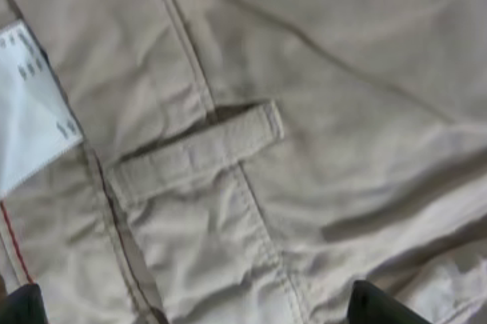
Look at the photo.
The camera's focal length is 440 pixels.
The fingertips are 0.053 m off the work surface.
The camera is 0.142 m above the work surface.
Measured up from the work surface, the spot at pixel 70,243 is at 0.000 m.
